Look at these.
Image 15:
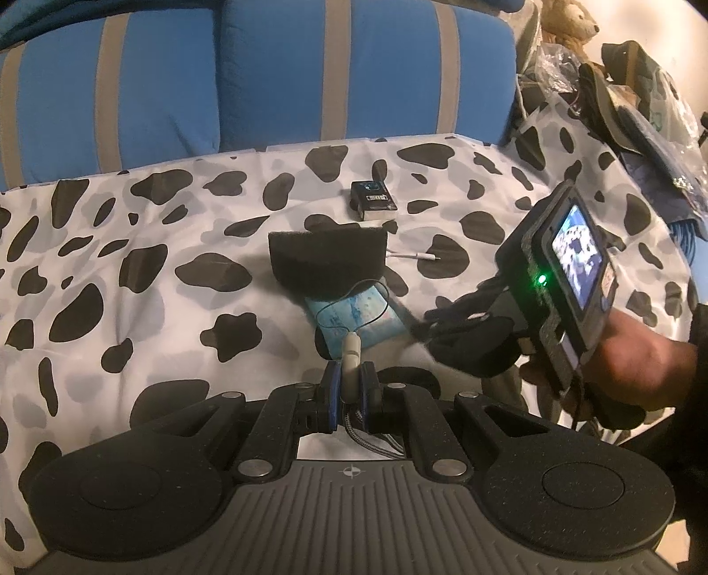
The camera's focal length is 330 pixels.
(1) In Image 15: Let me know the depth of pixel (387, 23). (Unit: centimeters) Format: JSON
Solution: {"answer_cm": 42.0}
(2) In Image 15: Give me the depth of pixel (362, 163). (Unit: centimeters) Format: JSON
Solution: {"answer_cm": 51.6}
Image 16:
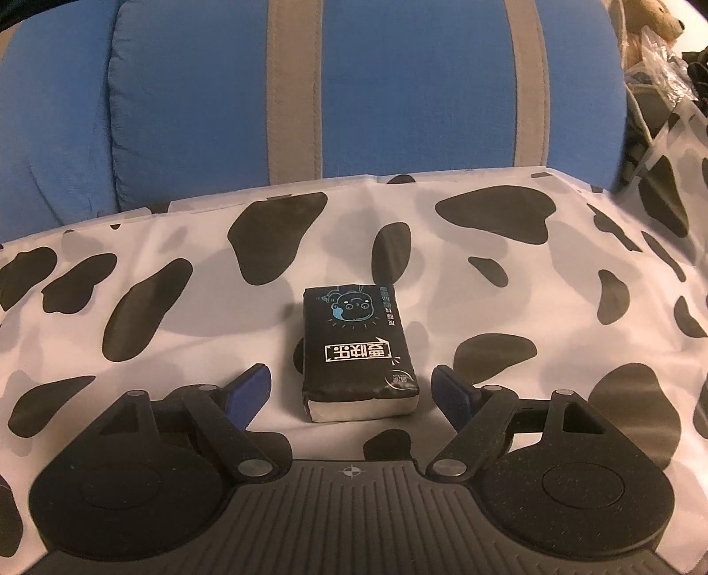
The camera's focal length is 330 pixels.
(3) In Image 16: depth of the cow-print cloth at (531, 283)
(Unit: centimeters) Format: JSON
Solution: {"answer_cm": 18.9}
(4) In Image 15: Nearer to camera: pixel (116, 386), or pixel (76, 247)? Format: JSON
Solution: {"answer": "pixel (116, 386)"}
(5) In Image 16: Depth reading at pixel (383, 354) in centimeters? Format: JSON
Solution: {"answer_cm": 14.5}
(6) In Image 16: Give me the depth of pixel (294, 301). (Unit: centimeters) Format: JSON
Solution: {"answer_cm": 19.6}
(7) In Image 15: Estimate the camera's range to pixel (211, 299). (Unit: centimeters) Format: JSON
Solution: {"answer_cm": 32.1}
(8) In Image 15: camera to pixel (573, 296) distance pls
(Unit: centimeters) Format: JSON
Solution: {"answer_cm": 15.6}
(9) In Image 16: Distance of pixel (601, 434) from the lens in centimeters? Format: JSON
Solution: {"answer_cm": 6.1}
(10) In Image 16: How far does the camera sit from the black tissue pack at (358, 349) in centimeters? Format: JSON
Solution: {"answer_cm": 14.7}
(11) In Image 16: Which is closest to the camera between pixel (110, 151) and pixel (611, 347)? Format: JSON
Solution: {"answer": "pixel (611, 347)"}
